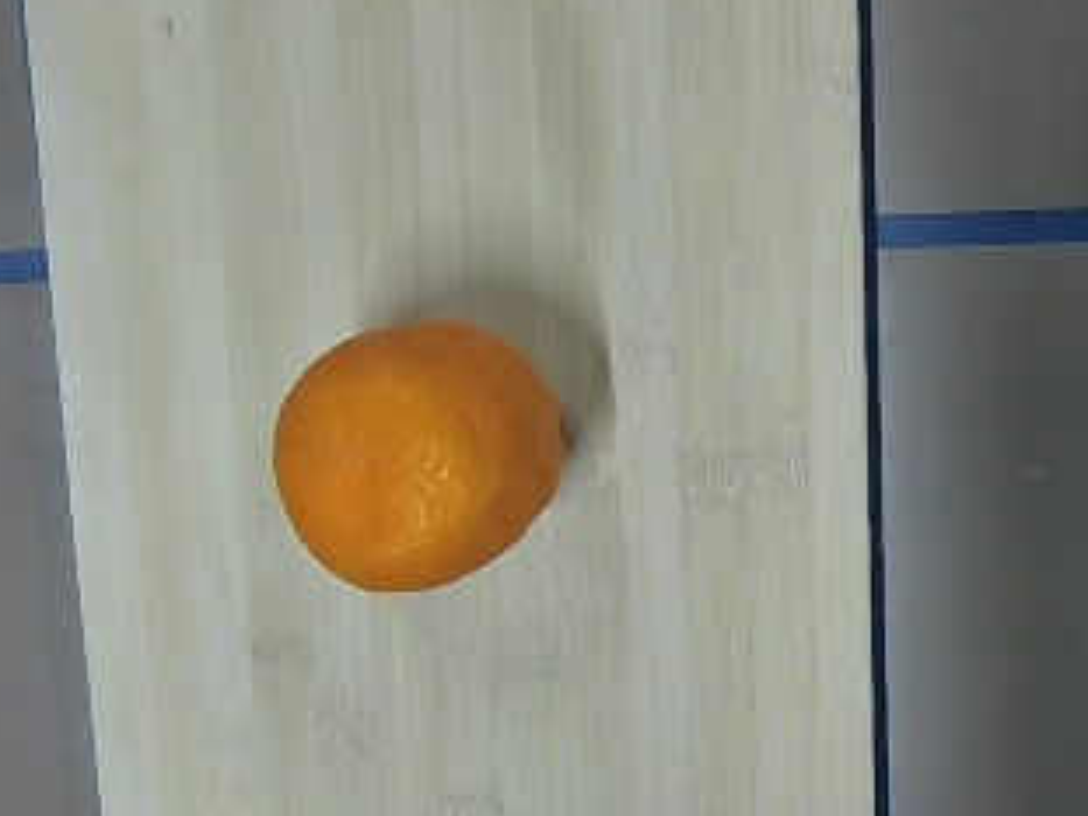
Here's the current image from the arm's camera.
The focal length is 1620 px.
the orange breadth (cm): 8
